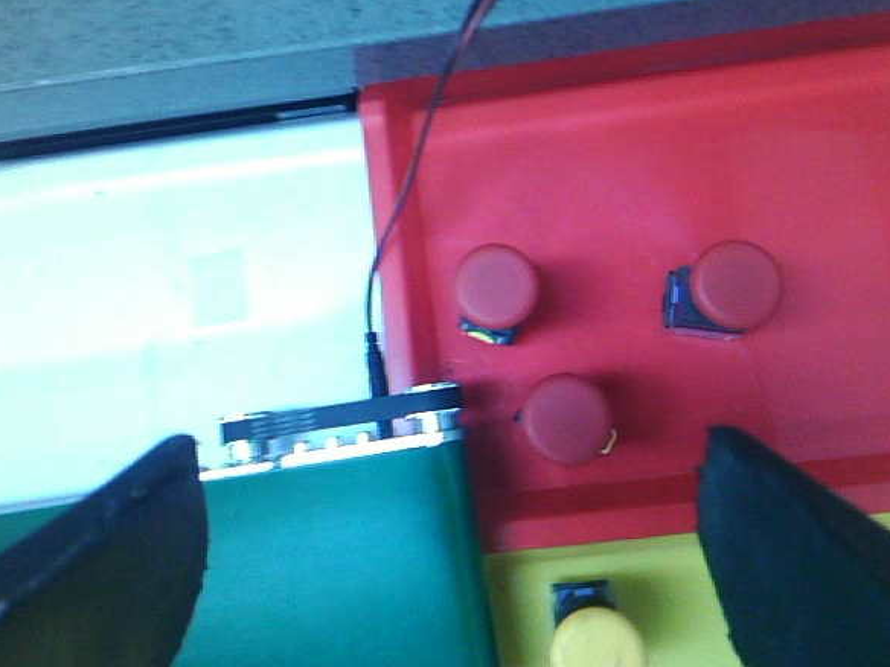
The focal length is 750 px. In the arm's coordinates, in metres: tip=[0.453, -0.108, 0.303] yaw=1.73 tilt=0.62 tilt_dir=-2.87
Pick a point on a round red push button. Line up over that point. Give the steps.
Round red push button: pixel (735, 282)
Spot straight below the gripper: (511, 480)
Gap right in the picture ≈ 0.099 m
Gap up in the picture ≈ 0.079 m
Picture right, in the arm's axes = (cos(yaw), sin(yaw)) = (cos(1.73), sin(1.73)) = (-0.159, 0.987)
Picture up, in the arm's axes = (-sin(yaw), cos(yaw)) = (-0.987, -0.159)
Move = gap right × picture right + gap up × picture up = 0.099 × (-0.159, 0.987) + 0.079 × (-0.987, -0.159) = (-0.094, 0.085) m
New position = tip + move = (0.453, -0.108) + (-0.094, 0.085) = (0.359, -0.023) m
Length of the move = √((-0.094)² + 0.085²) = 0.127 m
Lined up already (within 0.02 m)? 0.127 ≥ 0.02, so no
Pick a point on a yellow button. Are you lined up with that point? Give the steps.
Yellow button: pixel (596, 637)
Spot straight below the gripper: (511, 480)
Gap right in the picture ≈ 0.032 m
Gap up in the picture ≈ -0.059 m
Picture right, in the arm's axes = (cos(yaw), sin(yaw)) = (cos(1.73), sin(1.73)) = (-0.159, 0.987)
Picture up, in the arm's axes = (-sin(yaw), cos(yaw)) = (-0.987, -0.159)
Move = gap right × picture right + gap up × picture up = 0.032 × (-0.159, 0.987) + (-0.059) × (-0.987, -0.159) = (0.053, 0.041) m
New position = tip + move = (0.453, -0.108) + (0.053, 0.041) = (0.506, -0.067) m
Length of the move = √(0.053² + 0.041²) = 0.067 m
Lined up (within 0.02 m)? 0.067 ≥ 0.02, so no
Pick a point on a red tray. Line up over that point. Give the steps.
Red tray: pixel (793, 140)
Spot straight below the gripper: (511, 480)
Gap right in the picture ≈ 0.156 m
Gap up in the picture ≈ 0.172 m
Picture right, in the arm's axes = (cos(yaw), sin(yaw)) = (cos(1.73), sin(1.73)) = (-0.159, 0.987)
Picture up, in the arm's axes = (-sin(yaw), cos(yaw)) = (-0.987, -0.159)
Move = gap right × picture right + gap up × picture up = 0.156 × (-0.159, 0.987) + 0.172 × (-0.987, -0.159) = (-0.195, 0.127) m
New position = tip + move = (0.453, -0.108) + (-0.195, 0.127) = (0.258, 0.019) m
Length of the move = √((-0.195)² + 0.127²) = 0.233 m
Lined up already (within 0.02 m)? 0.233 ≥ 0.02, so no
